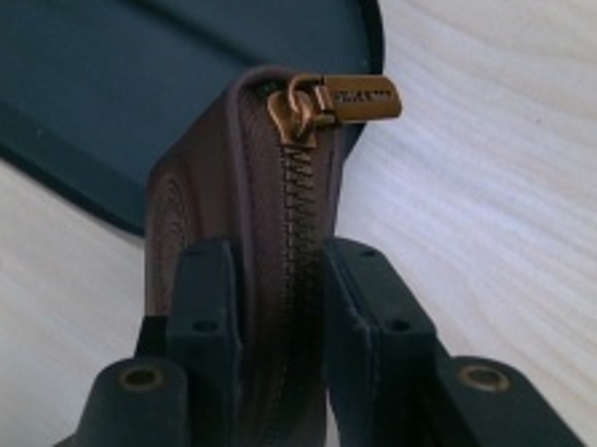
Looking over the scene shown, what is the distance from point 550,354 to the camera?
0.265 meters

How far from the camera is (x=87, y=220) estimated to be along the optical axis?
0.860ft

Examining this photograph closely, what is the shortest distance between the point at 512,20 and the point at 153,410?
254 mm

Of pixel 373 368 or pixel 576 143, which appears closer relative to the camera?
pixel 373 368

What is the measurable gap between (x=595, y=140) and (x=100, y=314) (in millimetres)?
231

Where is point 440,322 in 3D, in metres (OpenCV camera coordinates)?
(0.061, 0.044, 0.264)

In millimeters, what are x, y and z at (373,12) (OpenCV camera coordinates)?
(29, -85, 245)

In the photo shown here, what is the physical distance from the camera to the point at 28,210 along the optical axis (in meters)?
0.262

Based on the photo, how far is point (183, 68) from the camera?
0.857 ft

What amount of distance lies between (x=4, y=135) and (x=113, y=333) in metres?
0.107

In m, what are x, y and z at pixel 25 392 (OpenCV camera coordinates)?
(-0.130, 0.081, 0.261)

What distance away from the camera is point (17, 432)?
26.0 centimetres

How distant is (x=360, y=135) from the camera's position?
264 mm

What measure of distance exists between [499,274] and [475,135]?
61 millimetres

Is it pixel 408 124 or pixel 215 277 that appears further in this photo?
pixel 408 124

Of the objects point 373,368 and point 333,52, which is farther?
point 333,52

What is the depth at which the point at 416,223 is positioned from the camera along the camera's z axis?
26.4cm

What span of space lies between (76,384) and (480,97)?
224mm

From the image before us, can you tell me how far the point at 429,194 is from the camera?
265 millimetres

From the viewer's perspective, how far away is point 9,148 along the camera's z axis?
26.1cm

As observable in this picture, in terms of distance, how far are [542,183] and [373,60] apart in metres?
0.090
